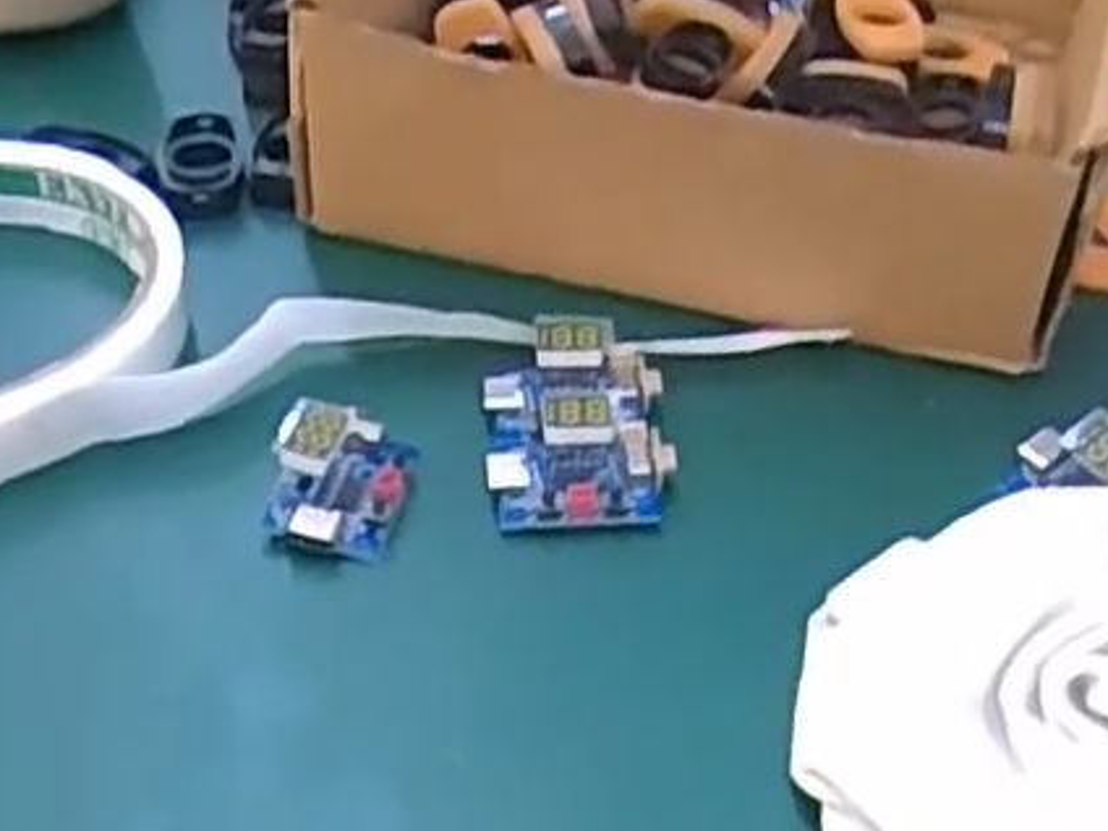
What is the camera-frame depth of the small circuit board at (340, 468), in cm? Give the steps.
Opposite edges: (351, 406), (326, 555)
Actual span parallel to the image plane ≈ 2.7 cm
Span in the image = √((351 − 326)² + (555 − 406)²) = 151 px
Focal length ≈ 1720 px
Distance from the camera = focal length × actual span ÷ span in the image = 1720 × 2.7 ÷ 151 = 30.8 cm
